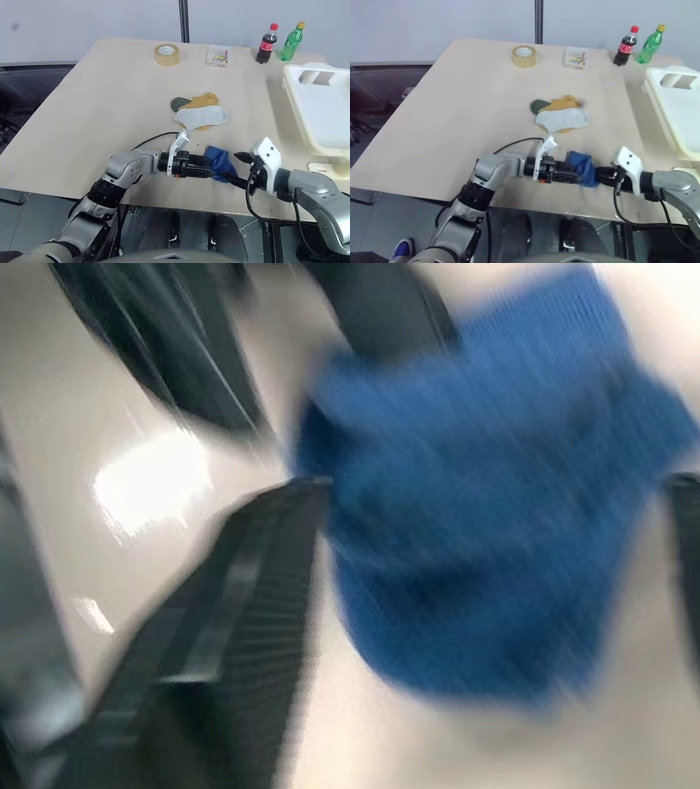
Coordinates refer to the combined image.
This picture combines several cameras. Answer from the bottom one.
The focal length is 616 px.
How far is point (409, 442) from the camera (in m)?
0.152
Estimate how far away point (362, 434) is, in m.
0.155
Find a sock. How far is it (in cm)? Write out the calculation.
Pixel: (495, 517)
Endpoints: (450, 344), (585, 680)
Apparent span = √((585 - 450)² + (680 - 344)²) = 362 px
Actual span ≈ 8.7 cm
Depth = focal length × actual span / apparent span = 616 × 8.7 / 362 = 14.8 cm
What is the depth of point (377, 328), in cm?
16.7
